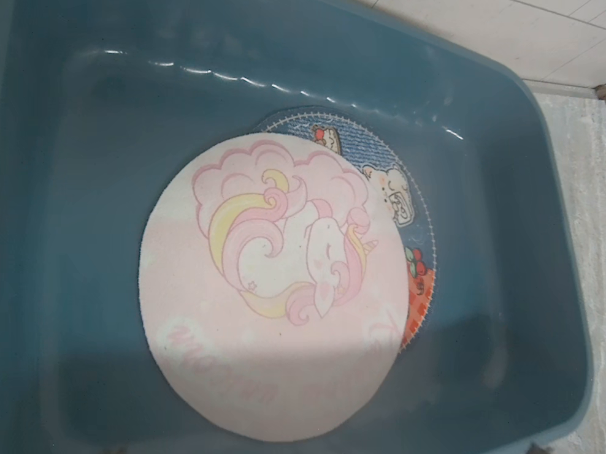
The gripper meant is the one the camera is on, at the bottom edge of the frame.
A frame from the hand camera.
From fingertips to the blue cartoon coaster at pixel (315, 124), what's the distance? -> 22.3 centimetres
